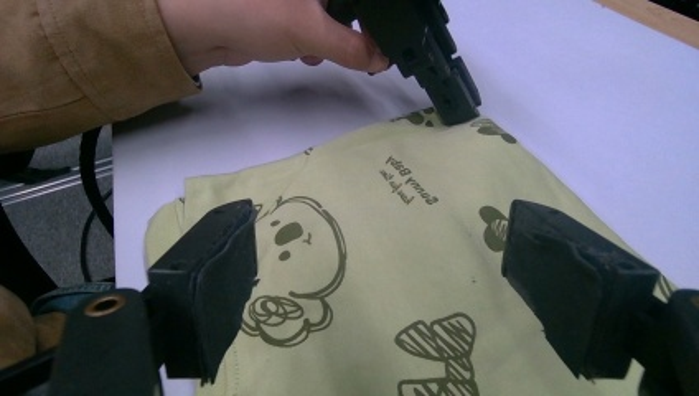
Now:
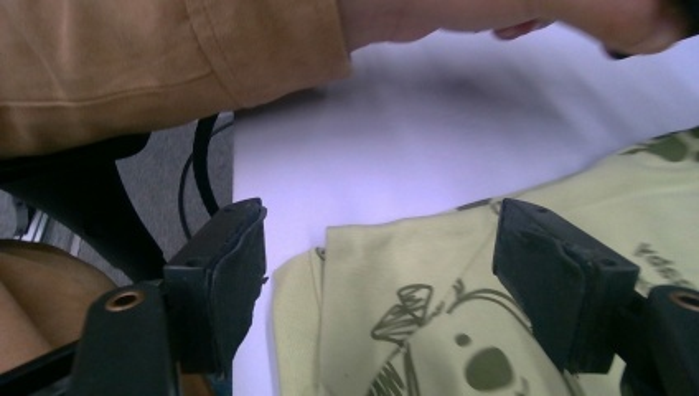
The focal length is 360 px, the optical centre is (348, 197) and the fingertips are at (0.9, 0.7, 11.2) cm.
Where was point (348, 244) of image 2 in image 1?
[201, 187]
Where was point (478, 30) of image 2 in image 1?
[281, 61]
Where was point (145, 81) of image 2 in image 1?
[26, 107]
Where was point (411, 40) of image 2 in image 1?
[239, 65]
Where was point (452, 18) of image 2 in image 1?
[256, 55]
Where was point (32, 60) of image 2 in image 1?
out of view
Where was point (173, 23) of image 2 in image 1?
[45, 63]
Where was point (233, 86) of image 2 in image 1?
[104, 106]
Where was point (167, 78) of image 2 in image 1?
[45, 103]
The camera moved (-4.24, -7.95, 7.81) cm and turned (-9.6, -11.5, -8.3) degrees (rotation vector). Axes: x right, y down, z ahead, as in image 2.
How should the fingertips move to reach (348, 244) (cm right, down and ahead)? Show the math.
Match in image 1: (201, 187)
Lens distortion: small
Corrected for the turn = (201, 187) rotated by (9.6, 11.5, 8.3) degrees = (285, 113)
Parallax in y = 113 - 244 = -131 px
Pixels from centre = 113 - 197 = -84 px
Depth = (focal length * move down - pixels from centre * move ahead) / parallax = (360 * (-7.95) - (-84) * 7.81) / (-131) = (-2862 - (-656.04)) / (-131) = -2205.96 / (-131) = 16.8 cm
Right of the camera = (x - centre x) * depth / focal length = (348 - 348) * 16.8 / 360 = 0.0 cm
Down from the camera = (y - centre y) * depth / focal length = (244 - 197) * 16.8 / 360 = 2.2 cm
Offset = (right, down, depth) - fingertips = (0.0, 2.2, 16.8) - (0.9, 0.7, 11.2) = (-0.9, 1.5, 5.6) cm
Between the fingers? no
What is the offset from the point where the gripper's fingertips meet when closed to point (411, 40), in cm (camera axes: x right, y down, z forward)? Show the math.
Match in image 1: (239, 65)
Lens distortion: small
Corrected for the turn = (239, 65) rotated by (9.6, 11.5, 8.3) degrees = (334, -13)
Parallax in x = 334 - 411 = -77 px
Pixels from centre = 334 - 348 = -14 px
Depth = (focal length * move right - pixels from centre * move ahead) / parallax = (360 * (-4.24) - (-14) * 7.81) / (-77) = (-1526.4 - (-109.34)) / (-77) = -1417.06 / (-77) = 18.4 cm
Right of the camera = (x - centre x) * depth / focal length = (411 - 348) * 18.4 / 360 = 3.2 cm
Down from the camera = (y - centre y) * depth / focal length = (40 - 197) * 18.4 / 360 = -8.0 cm
Offset = (right, down, depth) - fingertips = (3.2, -8.0, 18.4) - (0.9, 0.7, 11.2) = (2.3, -8.7, 7.2) cm
Between the fingers? no
